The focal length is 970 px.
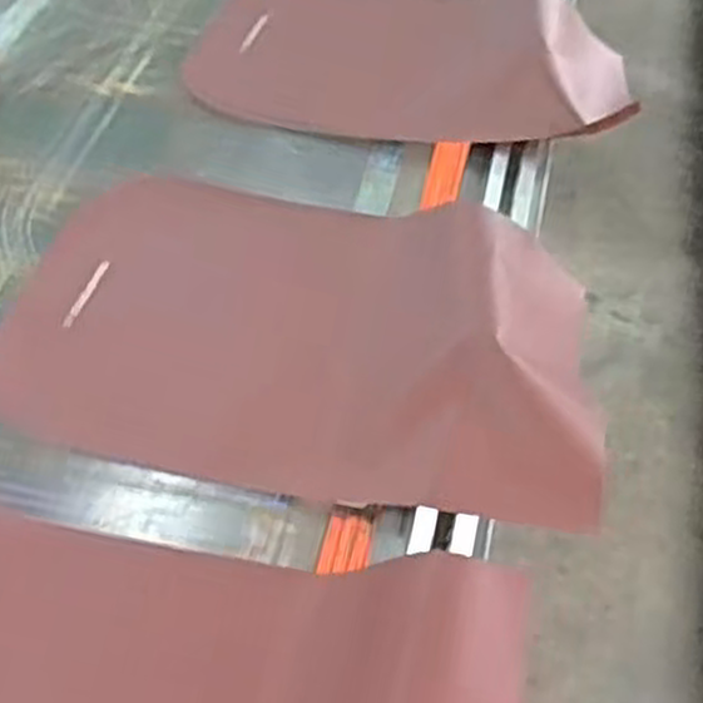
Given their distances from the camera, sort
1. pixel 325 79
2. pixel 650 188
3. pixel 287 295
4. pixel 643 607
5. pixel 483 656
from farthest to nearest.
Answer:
pixel 650 188
pixel 643 607
pixel 325 79
pixel 287 295
pixel 483 656

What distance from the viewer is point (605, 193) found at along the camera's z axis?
2.364 metres

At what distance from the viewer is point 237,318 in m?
0.990

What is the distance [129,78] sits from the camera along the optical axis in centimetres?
125.5

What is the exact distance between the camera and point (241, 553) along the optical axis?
2.662ft

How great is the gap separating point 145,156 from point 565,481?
647 mm

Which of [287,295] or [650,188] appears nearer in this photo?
[287,295]

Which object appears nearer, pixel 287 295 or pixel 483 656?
pixel 483 656

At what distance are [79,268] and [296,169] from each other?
28.0 centimetres

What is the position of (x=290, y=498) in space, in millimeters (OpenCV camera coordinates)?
(-53, 129, 842)

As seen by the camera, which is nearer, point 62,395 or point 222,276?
point 62,395

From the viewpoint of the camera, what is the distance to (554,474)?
810 millimetres

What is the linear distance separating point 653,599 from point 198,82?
1.056 metres

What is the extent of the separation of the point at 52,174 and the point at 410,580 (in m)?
0.641

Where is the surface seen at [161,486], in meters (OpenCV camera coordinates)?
(-0.167, 0.120, 0.849)

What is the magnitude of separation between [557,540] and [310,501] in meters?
0.875

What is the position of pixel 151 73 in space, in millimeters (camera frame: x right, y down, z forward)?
(-250, -344, 1269)

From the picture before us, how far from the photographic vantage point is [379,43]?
133.8cm

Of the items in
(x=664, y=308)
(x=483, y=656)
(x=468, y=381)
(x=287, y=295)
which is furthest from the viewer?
(x=664, y=308)

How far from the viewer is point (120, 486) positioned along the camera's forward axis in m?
0.848

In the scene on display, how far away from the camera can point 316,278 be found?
1.011m

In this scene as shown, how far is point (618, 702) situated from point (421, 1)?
1.075 m

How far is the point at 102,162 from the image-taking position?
3.751 feet
